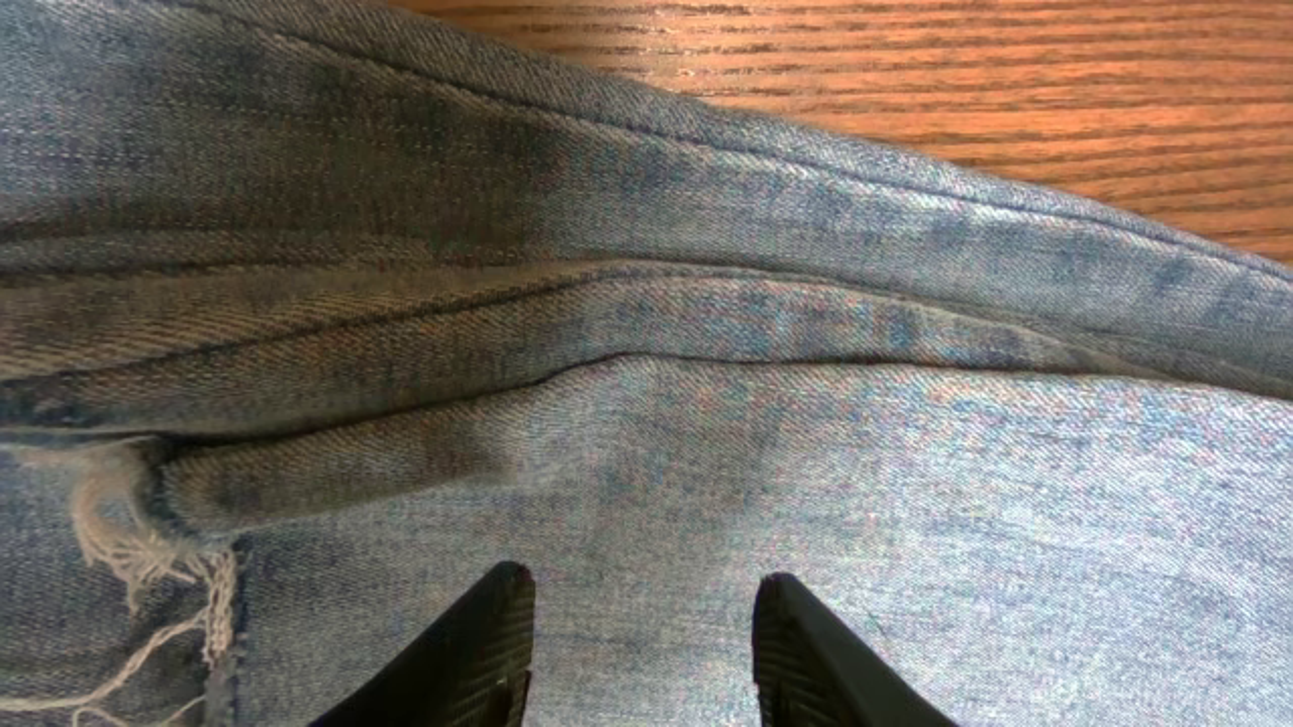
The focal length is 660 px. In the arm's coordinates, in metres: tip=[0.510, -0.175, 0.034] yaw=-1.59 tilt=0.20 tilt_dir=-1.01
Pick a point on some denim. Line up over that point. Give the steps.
Denim: pixel (459, 305)
Going straight down, the gripper lands at: (615, 477)
Offset right in the picture ~ -0.026 m
Offset up in the picture ~ 0.036 m
Picture right, in the arm's axes = (cos(yaw), sin(yaw)) = (cos(-1.59), sin(-1.59)) = (-0.019, -1.000)
Picture up, in the arm's axes = (-sin(yaw), cos(yaw)) = (1.000, -0.019)
Move = offset right * picture right + offset up * picture up = -0.026 * (-0.019, -1.000) + 0.036 * (1.000, -0.019) = (0.036, 0.025) m
New position = tip + move = (0.510, -0.175) + (0.036, 0.025) = (0.546, -0.150) m
Distance to move = sqrt(0.036**2 + 0.025**2) = 0.044 m
Lined up to begin with (within 0.02 m)? 0.044 >= 0.02, so no
